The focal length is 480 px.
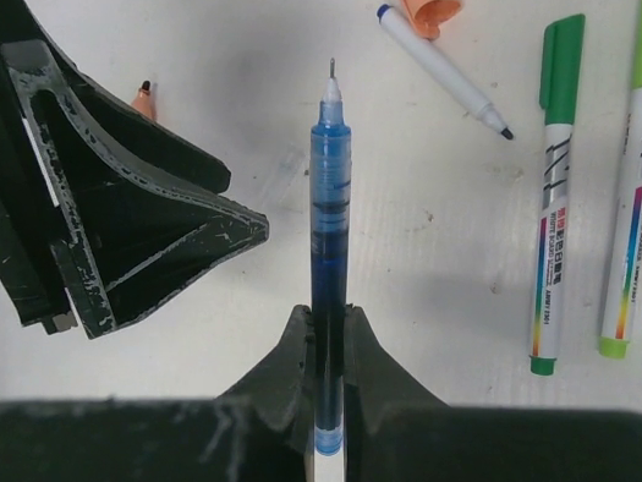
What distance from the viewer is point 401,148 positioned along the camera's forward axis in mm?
226

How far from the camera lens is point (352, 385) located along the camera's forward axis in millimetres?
84

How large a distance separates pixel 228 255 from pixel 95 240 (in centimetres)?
5.7

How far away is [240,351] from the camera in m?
0.280

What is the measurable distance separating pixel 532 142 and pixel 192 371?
0.234 m

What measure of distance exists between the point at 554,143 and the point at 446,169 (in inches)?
1.84

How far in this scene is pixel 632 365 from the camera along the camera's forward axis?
175 mm

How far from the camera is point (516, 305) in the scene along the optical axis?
0.649 feet

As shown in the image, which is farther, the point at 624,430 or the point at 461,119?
the point at 461,119

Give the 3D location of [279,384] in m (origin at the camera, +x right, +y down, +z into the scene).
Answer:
(-0.007, 0.026, 0.085)

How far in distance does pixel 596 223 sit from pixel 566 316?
0.127 feet

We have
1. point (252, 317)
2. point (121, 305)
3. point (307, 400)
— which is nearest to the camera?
point (307, 400)

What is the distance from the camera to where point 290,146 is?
10.23 inches

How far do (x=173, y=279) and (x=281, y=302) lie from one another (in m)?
0.080

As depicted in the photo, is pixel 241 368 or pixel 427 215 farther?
pixel 241 368

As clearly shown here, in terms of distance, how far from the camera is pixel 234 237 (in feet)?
0.675

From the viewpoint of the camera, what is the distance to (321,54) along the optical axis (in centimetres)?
25.0

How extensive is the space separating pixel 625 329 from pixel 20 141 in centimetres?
21.3

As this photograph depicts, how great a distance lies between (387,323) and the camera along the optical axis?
0.753 ft

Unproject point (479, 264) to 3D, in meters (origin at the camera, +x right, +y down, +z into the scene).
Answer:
(0.070, 0.010, 0.206)

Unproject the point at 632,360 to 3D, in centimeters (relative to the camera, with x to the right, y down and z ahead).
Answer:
(11.9, 4.6, 17.5)

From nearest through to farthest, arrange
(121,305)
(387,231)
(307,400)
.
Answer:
(307,400) < (121,305) < (387,231)

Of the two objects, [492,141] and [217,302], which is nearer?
[492,141]
